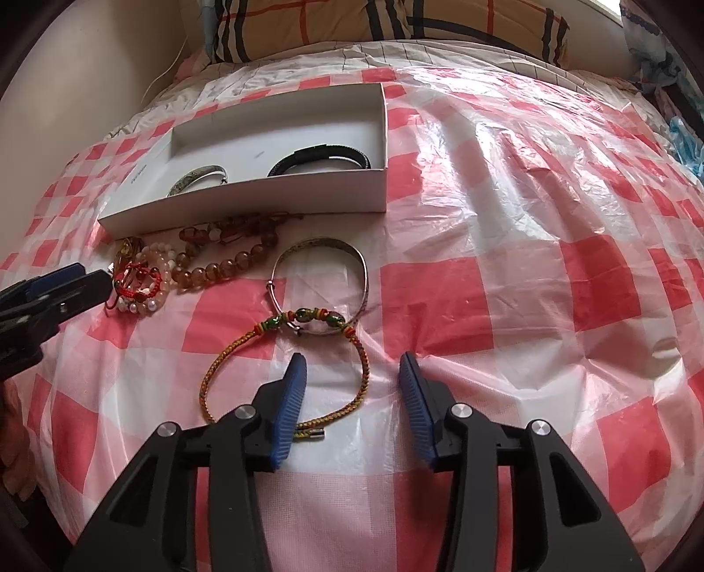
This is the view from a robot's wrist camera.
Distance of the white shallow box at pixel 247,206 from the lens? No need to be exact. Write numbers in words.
seven inches
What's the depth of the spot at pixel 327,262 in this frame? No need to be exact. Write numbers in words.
six inches
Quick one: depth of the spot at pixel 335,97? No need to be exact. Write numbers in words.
ten inches
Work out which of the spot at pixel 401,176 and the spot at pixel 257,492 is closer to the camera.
the spot at pixel 257,492
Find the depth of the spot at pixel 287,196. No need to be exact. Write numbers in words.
six inches
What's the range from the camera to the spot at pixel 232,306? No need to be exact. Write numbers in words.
six inches
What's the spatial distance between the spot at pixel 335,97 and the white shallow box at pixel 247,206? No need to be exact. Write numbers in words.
seven inches
